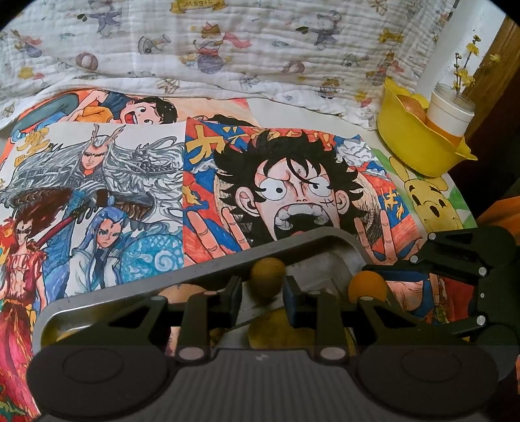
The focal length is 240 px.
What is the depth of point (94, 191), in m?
0.194
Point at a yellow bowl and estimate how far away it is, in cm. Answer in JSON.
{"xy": [419, 146], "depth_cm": 31.0}
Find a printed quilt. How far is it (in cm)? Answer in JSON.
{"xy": [227, 49], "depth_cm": 26.6}
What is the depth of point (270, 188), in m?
0.252
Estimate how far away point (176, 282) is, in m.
0.163
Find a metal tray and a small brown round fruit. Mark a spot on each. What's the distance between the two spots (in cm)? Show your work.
Metal tray: pixel (208, 266), depth ~ 17.7 cm
Small brown round fruit: pixel (268, 277), depth ~ 17.8 cm
Difference across the image ~ 4.6 cm
Depth difference = 17.8 - 17.7 = 0.1 cm
Distance = sqrt(difference across the image**2 + depth difference**2) = sqrt(4.6**2 + 0.1**2) = 4.6 cm
